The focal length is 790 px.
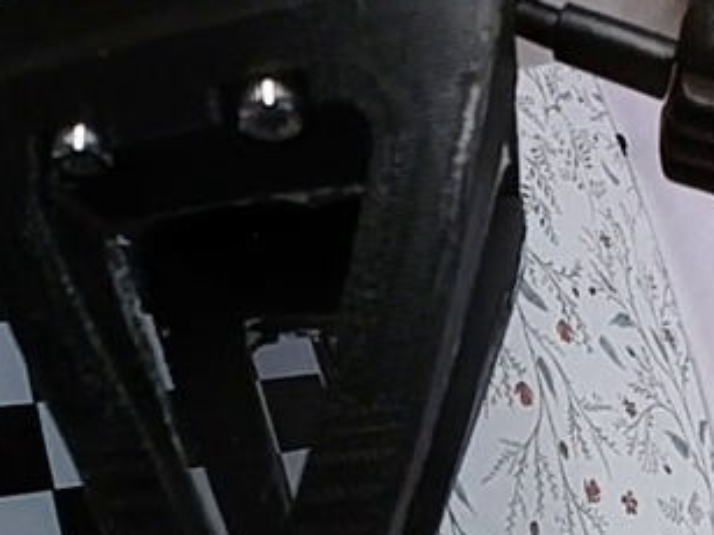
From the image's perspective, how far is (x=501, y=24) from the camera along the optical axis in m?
0.072

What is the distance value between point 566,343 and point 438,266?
447 mm

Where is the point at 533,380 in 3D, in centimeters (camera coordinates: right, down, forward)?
(10.5, 6.5, 46.0)

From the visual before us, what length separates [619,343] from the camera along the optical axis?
542 millimetres

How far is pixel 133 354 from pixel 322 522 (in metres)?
0.028

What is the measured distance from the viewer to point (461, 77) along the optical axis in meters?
0.071

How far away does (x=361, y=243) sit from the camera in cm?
7.3

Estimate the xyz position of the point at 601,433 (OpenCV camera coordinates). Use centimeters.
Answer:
(15.6, 10.2, 47.9)

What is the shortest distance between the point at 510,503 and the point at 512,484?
0.036 ft

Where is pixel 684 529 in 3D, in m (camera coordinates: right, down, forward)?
(0.230, 0.173, 0.495)

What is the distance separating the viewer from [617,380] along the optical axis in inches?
20.38

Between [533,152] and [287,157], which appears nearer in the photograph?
[287,157]

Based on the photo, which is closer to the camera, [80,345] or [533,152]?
[80,345]

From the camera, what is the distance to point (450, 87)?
7.1 cm

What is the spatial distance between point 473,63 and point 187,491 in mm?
52

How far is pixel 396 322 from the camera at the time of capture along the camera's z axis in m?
0.073

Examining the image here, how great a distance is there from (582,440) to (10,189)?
43.7cm

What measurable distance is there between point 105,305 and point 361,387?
0.030 meters

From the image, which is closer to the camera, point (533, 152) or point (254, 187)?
point (254, 187)

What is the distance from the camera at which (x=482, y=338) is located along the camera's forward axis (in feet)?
0.389

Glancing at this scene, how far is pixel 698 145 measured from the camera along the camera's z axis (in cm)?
10.2
